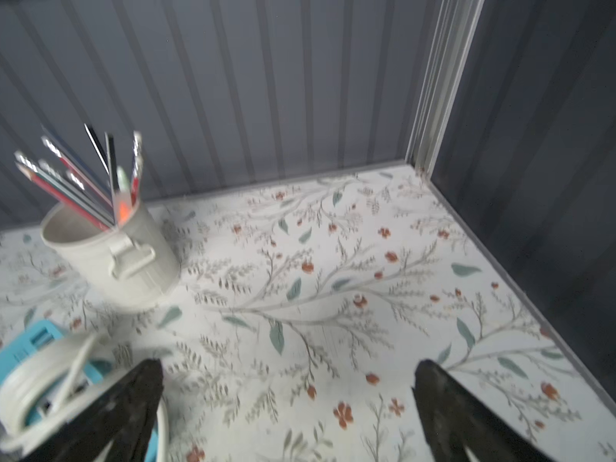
Which one is less deep in the scene, pixel 36,35 or pixel 538,402?
A. pixel 538,402
B. pixel 36,35

A.

Which of these is closer to the viewer: pixel 521,148 or pixel 458,177?
A. pixel 458,177
B. pixel 521,148

B.

Roughly how far is pixel 538,402 from pixel 521,148 in the actual scene?
A. 46.0 cm
B. 24.0 cm

B.

Which one's further back, pixel 69,172 or pixel 415,126?
A. pixel 69,172
B. pixel 415,126

B.

Give me the depth of pixel 569,424.
A. 22.1 cm
B. 44.7 cm

A.

